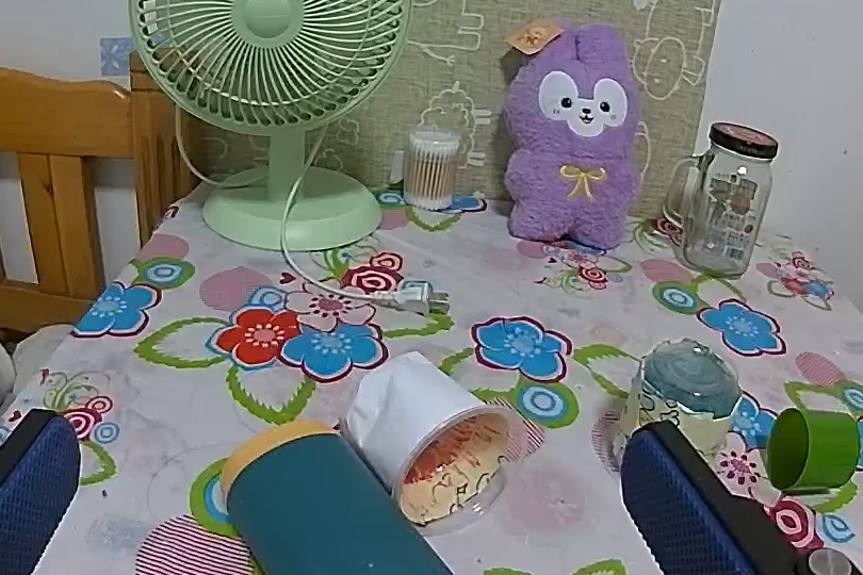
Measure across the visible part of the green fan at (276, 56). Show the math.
Real size ≈ 20.7 cm
Edges: (137, 48), (392, 63)
Apparent size = √((392 − 137)² + (63 − 48)²) = 255 px
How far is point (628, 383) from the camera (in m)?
0.428
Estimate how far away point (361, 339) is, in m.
0.470
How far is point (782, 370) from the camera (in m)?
0.438
